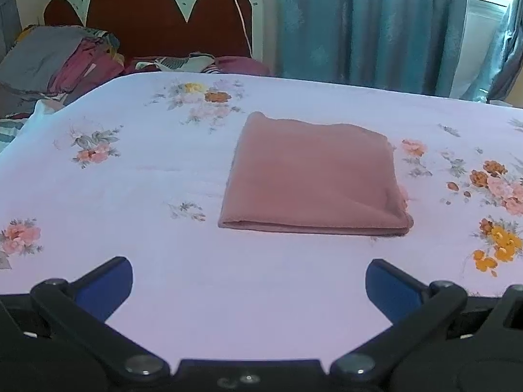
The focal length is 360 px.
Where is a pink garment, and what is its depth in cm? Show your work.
Location: (315, 175)
Endpoints: (230, 168), (401, 189)
Size in pixels = sqrt((401 - 230)**2 + (189 - 168)**2) = 172 px
True size ~ 25.8 cm
Distance = focal length * true size / size in pixels = 360 * 25.8 / 172 = 54.0 cm
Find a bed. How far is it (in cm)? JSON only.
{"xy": [163, 274], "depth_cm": 41.6}
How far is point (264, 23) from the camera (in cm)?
165.5
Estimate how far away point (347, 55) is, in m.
1.60
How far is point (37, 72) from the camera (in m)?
1.47
